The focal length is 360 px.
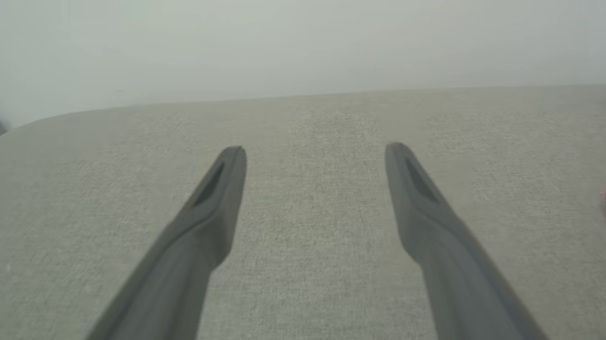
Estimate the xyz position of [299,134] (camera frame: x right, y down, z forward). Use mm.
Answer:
(-3, -37, 359)

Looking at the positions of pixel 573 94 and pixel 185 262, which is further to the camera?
pixel 573 94

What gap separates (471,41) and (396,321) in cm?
54.0

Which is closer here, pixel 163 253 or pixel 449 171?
pixel 163 253

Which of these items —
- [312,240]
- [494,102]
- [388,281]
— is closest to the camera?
[388,281]

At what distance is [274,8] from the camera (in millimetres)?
569

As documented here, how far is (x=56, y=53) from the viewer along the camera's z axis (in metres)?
0.655

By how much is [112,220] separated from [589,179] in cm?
37.2

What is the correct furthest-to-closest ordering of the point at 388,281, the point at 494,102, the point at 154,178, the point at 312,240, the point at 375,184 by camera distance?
1. the point at 494,102
2. the point at 154,178
3. the point at 375,184
4. the point at 312,240
5. the point at 388,281

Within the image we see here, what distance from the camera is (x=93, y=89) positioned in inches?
27.40

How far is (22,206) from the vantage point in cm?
31.2

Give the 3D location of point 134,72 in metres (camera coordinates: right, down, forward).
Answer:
(-0.312, -0.183, 0.666)

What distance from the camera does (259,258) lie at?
241 millimetres

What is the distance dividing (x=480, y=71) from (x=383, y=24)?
20.3cm

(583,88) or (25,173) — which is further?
(583,88)

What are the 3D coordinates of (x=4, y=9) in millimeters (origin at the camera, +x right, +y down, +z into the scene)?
(-519, -279, 609)

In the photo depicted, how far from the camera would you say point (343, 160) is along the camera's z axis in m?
0.313

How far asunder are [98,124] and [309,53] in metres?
0.344

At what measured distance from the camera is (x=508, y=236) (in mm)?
230

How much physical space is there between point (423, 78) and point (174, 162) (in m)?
0.469

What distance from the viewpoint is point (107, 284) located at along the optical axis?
0.776 feet

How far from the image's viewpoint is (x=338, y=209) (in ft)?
0.870

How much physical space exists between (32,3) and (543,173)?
791mm
